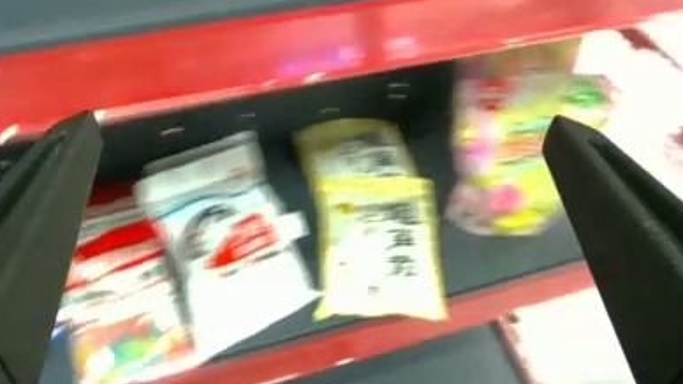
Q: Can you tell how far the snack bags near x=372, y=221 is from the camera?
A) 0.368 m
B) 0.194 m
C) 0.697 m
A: C
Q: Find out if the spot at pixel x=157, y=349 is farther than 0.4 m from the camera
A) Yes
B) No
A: A
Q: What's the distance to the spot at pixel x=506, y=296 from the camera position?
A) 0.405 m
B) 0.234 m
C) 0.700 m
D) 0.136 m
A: C
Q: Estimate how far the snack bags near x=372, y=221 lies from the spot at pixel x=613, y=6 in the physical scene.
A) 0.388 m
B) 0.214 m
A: A
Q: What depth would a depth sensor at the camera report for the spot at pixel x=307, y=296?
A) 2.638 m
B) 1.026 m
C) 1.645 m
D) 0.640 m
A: D
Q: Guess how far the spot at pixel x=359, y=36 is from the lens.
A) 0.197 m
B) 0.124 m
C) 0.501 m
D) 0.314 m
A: D
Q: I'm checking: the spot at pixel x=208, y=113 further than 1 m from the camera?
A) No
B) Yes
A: A
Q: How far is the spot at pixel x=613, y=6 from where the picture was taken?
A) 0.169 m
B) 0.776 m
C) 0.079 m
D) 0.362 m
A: D
